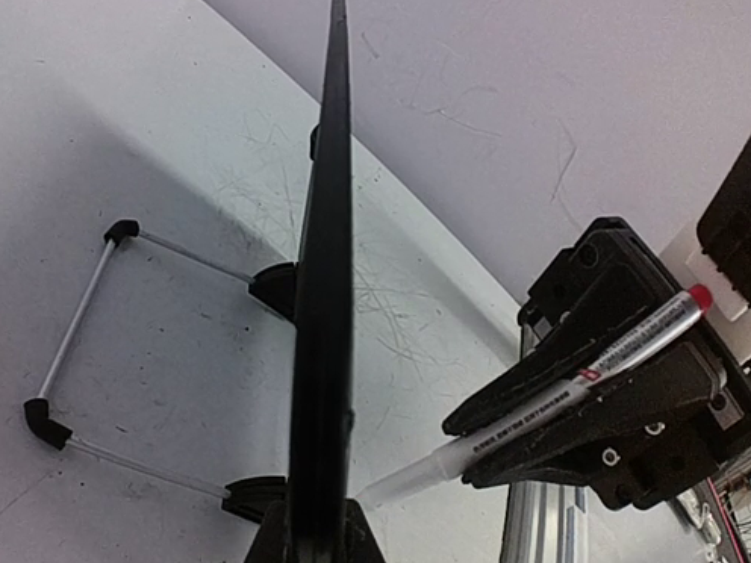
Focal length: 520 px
From the end effector fingertips to the slim white marker @ <573, 398> it is 75 mm.
